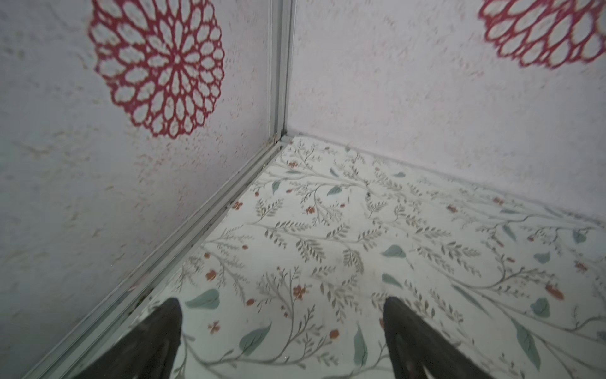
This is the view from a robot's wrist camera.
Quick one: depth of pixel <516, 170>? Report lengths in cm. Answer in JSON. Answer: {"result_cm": 36.3}
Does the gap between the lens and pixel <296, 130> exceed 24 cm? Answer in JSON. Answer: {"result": true}
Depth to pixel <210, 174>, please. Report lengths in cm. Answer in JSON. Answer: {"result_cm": 35.2}
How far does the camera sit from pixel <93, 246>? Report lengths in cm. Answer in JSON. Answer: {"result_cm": 21.8}
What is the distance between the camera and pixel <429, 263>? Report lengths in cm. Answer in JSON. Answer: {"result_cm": 25.4}
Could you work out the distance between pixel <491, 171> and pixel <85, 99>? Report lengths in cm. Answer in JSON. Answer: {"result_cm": 58.0}
